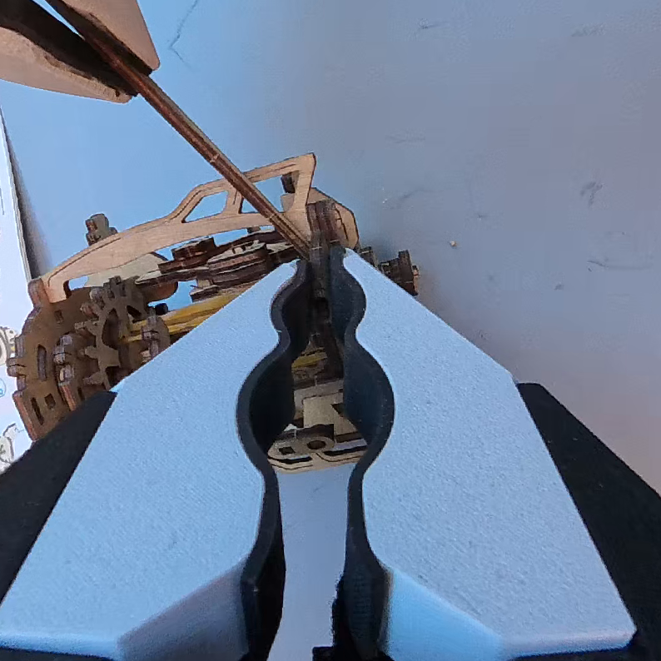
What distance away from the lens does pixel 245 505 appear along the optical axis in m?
0.078

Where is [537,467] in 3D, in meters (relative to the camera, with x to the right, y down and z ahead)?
(0.026, 0.017, 0.083)

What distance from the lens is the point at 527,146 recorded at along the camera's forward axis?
196mm

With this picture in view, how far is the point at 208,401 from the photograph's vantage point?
94 millimetres

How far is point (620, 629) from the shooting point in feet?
0.214

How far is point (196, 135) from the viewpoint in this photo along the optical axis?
0.476 feet

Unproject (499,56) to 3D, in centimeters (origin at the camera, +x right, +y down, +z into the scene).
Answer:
(5.1, -8.3, 20.1)

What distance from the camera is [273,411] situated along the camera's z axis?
0.340ft

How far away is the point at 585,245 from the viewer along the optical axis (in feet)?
0.619

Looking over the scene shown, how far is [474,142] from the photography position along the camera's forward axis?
0.662 ft

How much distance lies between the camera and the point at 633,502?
79mm
